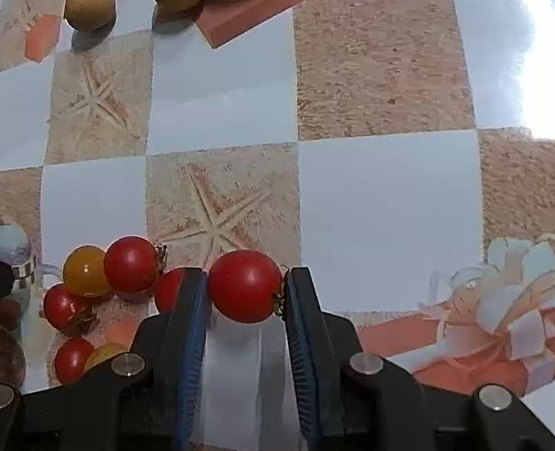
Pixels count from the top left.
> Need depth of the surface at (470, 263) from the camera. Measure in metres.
roughly 0.142 m
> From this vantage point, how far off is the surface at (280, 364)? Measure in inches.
roughly 6.3 in
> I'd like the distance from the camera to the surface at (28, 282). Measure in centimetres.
roughly 20.0 cm
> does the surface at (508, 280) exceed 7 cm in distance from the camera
yep
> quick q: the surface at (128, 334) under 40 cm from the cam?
yep
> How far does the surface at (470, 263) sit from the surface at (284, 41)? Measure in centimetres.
roughly 11.2 cm
